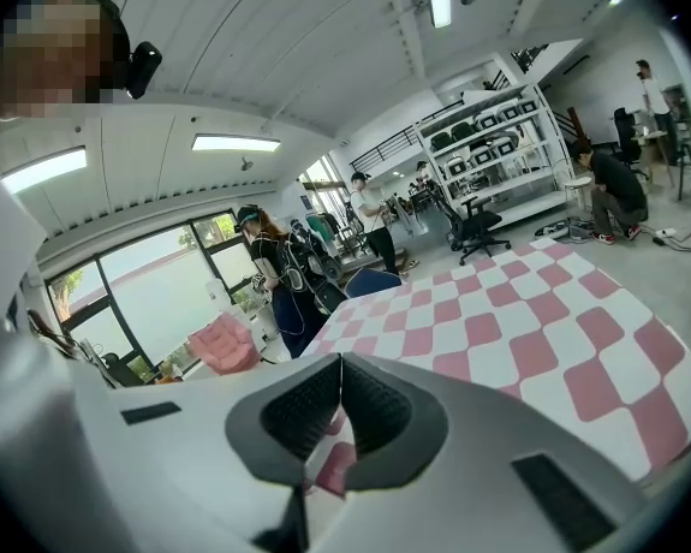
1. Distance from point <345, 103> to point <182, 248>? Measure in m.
Around 3.675 m
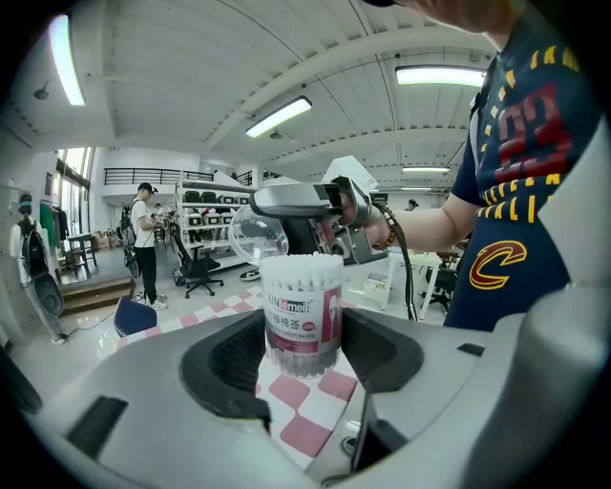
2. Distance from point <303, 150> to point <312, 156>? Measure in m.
Around 0.299 m
